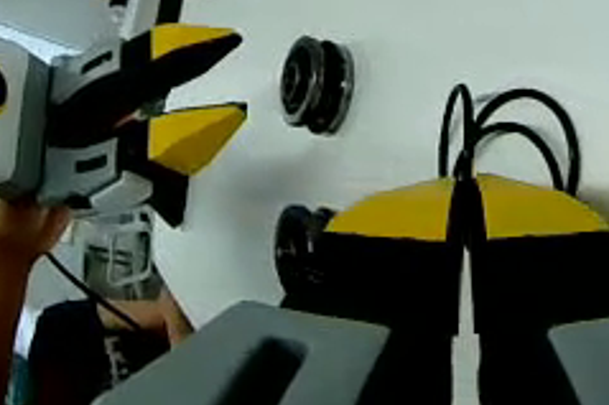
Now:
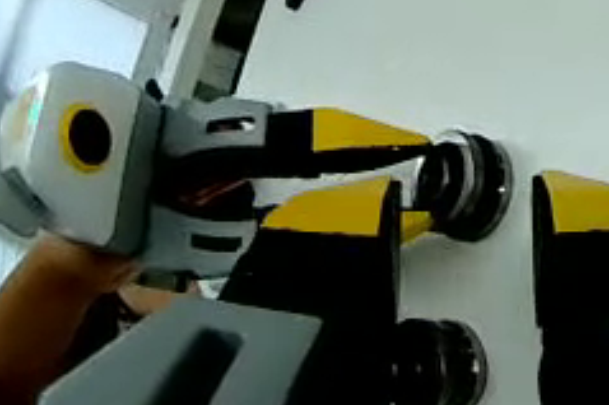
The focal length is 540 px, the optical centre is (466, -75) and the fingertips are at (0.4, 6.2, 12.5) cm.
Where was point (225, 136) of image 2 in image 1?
[93, 72]
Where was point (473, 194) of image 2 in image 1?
[317, 88]
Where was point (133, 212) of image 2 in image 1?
[32, 152]
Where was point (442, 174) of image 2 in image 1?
[294, 75]
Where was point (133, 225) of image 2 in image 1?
[33, 163]
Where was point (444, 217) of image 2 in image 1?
[296, 113]
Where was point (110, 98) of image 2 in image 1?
[4, 54]
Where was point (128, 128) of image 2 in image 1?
[21, 79]
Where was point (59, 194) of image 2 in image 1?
out of view
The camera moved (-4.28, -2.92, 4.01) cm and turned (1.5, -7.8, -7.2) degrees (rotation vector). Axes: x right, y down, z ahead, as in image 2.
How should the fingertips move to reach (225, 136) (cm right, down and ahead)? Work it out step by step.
In image 1: (93, 72)
Lens distortion: too large to triangulate
Depth ≈ 20.3 cm
Right of the camera ≈ -10.4 cm
Down from the camera ≈ 9.1 cm
Offset = (right, down, depth) - fingertips = (-10.4, 9.1, 20.3) - (0.4, 6.2, 12.5) = (-10.8, 2.9, 7.8) cm
Between the fingers? no
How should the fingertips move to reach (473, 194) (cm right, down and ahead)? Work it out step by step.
In image 1: (317, 88)
Lens distortion: too large to triangulate
Depth ≈ 17.6 cm
Right of the camera ≈ 0.2 cm
Down from the camera ≈ 9.6 cm
Offset = (right, down, depth) - fingertips = (0.2, 9.6, 17.6) - (0.4, 6.2, 12.5) = (-0.2, 3.4, 5.1) cm
Between the fingers? no
